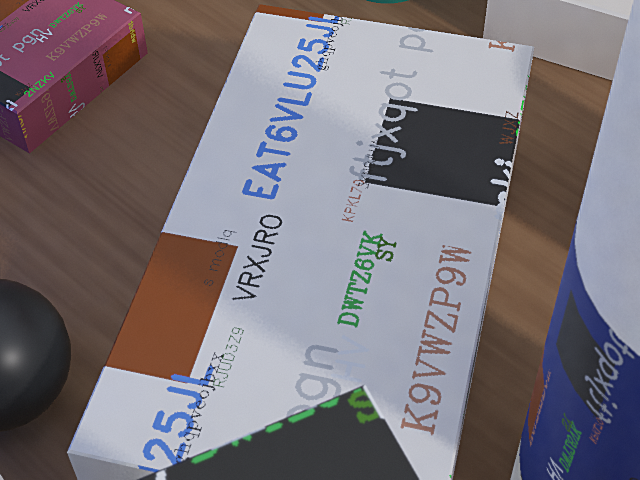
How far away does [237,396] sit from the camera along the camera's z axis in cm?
37.1

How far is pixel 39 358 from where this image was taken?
1.334 feet

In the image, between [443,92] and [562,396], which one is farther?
[443,92]

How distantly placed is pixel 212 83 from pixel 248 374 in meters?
0.22

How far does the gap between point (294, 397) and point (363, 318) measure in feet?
0.13

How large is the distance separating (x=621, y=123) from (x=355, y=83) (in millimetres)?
224

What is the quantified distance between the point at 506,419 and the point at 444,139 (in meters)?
0.11

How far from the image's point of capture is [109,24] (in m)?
0.54

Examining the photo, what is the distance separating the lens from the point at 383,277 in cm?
40.0

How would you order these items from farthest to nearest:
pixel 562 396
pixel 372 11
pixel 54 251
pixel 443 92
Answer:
pixel 372 11 → pixel 54 251 → pixel 443 92 → pixel 562 396

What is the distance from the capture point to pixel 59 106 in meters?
0.53

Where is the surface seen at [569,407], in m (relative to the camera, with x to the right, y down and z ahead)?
(0.069, 0.046, 0.315)

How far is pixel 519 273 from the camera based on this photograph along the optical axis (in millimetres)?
481

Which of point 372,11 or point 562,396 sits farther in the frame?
point 372,11

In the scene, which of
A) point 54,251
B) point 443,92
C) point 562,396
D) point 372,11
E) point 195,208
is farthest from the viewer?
point 372,11

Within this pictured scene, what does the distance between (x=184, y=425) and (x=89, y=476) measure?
0.119 feet

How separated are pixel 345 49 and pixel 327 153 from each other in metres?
0.06

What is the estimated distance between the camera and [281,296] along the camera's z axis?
1.298 feet

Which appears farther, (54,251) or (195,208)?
(54,251)

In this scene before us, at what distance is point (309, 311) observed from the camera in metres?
0.39

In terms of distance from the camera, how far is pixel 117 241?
0.49 m

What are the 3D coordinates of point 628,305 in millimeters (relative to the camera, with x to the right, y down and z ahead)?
(72, 15, 265)

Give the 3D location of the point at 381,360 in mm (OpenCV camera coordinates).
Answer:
(20, 40, 379)
